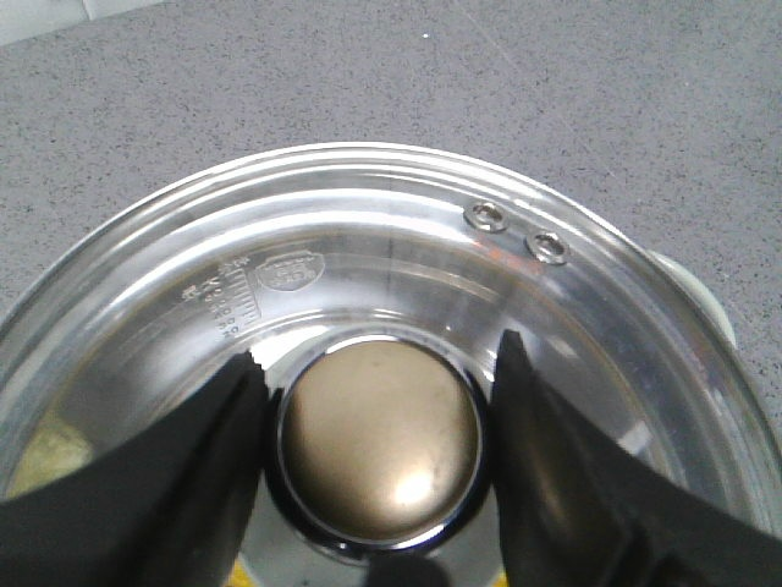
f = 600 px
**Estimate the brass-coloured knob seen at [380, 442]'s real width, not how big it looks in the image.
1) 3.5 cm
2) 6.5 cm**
1

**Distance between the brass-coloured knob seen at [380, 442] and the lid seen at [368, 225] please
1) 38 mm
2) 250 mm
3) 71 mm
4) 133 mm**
3

